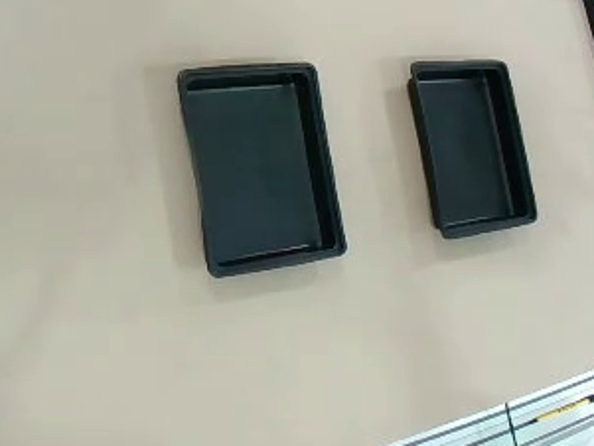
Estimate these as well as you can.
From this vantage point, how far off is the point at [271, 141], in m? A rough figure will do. 0.68
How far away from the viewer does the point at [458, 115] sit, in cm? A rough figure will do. 79
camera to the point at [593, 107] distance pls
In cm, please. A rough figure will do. 89
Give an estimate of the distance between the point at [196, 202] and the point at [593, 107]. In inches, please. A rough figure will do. 22
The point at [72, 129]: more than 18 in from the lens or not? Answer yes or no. yes
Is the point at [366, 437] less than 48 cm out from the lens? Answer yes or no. no
